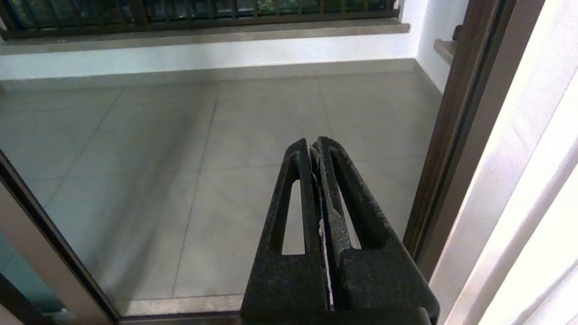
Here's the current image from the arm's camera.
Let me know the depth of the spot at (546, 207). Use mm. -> About 371 millimetres.
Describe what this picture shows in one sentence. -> A black gripper points through an open, dark-framed doorway toward an empty area with grey floor tiles, a low white wall and a dark railing, with a white curtain on the right.
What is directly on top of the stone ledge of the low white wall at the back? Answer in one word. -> Railing
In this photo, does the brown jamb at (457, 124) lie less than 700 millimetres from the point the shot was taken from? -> Yes.
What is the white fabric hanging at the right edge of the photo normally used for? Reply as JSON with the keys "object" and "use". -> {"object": "curtain", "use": "covering a window or door to block light and give privacy"}
